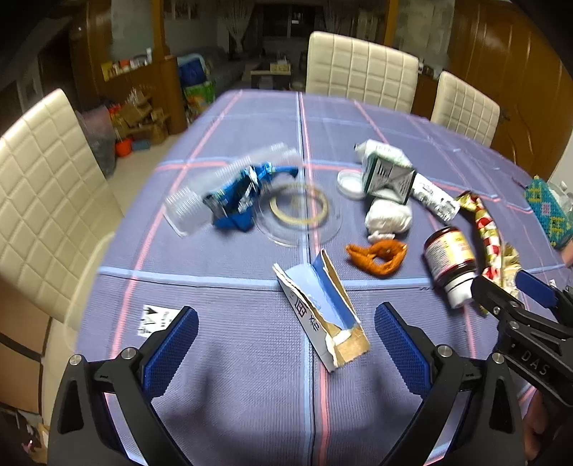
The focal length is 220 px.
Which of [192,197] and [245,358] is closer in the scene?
[245,358]

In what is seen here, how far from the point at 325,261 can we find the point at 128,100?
2.35 m

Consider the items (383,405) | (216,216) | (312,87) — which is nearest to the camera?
(383,405)

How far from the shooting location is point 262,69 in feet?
8.64

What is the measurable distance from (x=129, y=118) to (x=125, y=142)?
254 millimetres

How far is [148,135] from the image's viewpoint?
170.9 centimetres

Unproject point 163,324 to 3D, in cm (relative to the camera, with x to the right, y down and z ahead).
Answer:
(-9.3, 6.7, 13.7)

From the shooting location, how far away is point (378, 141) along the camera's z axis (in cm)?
34.2

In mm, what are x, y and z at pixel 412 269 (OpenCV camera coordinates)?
(118, 33, 180)

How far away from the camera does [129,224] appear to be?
197 mm

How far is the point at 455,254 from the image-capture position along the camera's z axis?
14.5cm

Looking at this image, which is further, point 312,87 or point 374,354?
point 312,87

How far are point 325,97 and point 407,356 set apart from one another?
589 mm

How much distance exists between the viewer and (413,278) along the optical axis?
0.569 ft

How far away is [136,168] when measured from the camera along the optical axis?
1.57 m

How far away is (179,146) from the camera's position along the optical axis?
0.30 m

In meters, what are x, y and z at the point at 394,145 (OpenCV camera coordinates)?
(0.196, -0.162, 0.344)

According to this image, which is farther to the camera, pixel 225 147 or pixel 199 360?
pixel 225 147

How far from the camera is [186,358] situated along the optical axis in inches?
4.85

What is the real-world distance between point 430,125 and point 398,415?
2.229 ft

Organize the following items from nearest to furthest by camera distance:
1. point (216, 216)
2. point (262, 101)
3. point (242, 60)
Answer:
point (216, 216), point (262, 101), point (242, 60)

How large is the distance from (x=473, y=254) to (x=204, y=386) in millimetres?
305

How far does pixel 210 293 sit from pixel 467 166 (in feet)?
1.77
